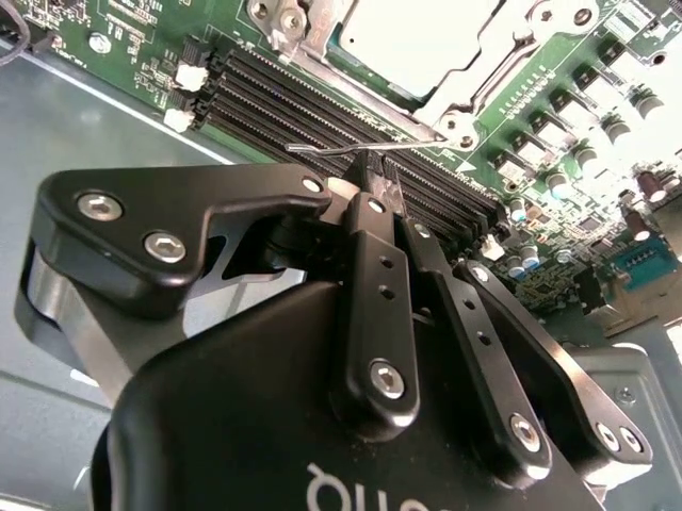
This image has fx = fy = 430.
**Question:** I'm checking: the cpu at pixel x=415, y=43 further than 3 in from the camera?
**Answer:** yes

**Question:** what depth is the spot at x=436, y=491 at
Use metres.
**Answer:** approximately 0.064 m

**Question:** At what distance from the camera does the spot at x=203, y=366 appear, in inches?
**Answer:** approximately 2.5 in

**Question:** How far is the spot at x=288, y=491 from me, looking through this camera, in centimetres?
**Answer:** approximately 5.4 cm

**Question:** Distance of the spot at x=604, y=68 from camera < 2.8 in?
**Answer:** no

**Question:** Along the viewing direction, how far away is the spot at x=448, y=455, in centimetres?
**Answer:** approximately 7.1 cm

